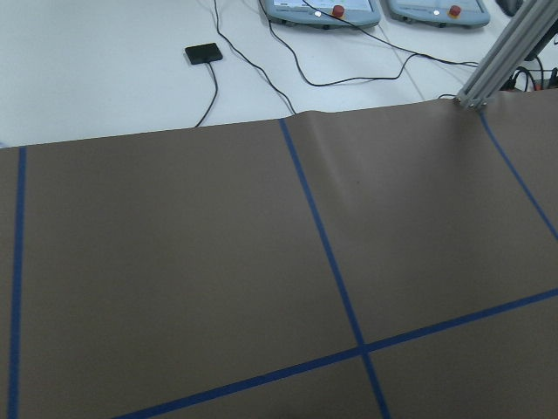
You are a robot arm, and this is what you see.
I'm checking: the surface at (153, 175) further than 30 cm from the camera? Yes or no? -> Yes.
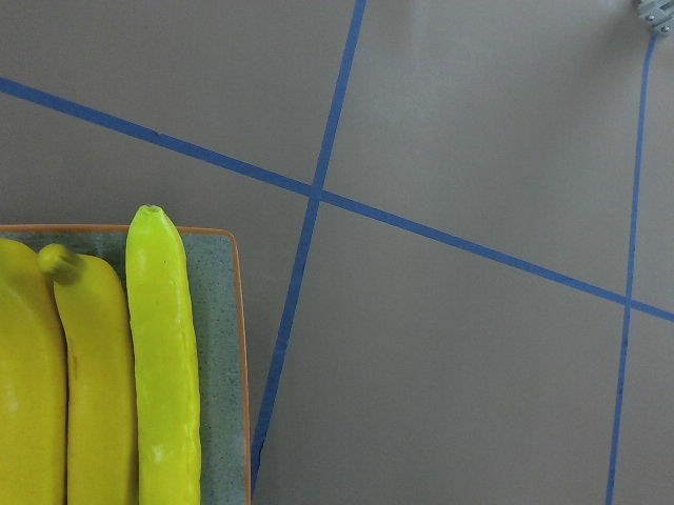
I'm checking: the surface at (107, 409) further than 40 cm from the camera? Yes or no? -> No.
